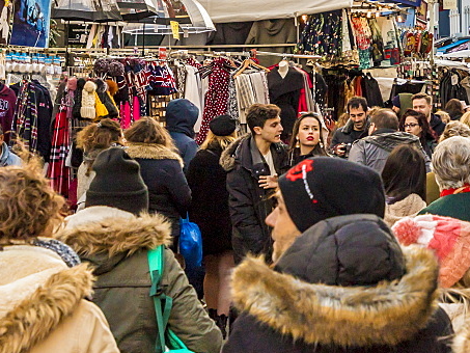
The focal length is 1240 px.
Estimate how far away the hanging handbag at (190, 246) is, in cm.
803.1
